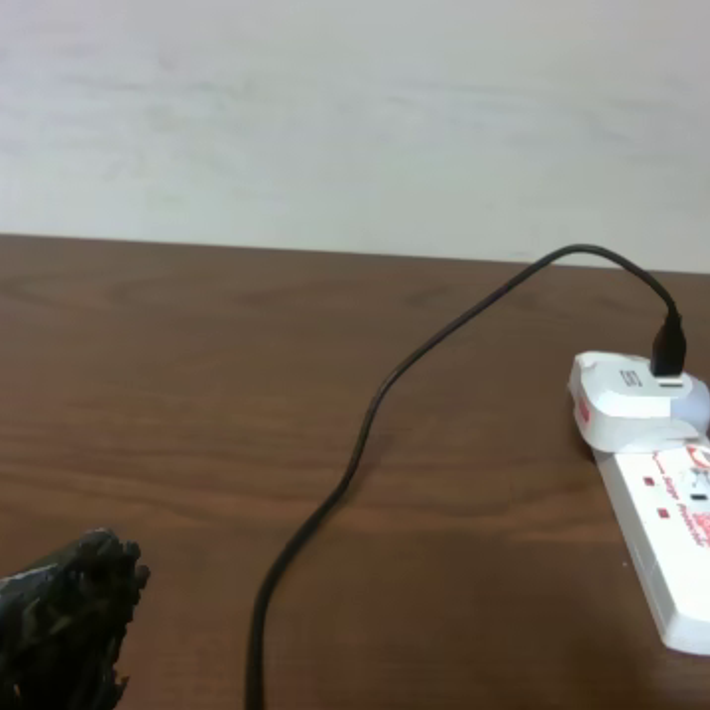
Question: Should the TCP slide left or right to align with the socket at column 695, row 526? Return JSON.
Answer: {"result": "right"}

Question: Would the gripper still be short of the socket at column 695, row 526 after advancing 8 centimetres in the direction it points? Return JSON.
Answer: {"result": true}

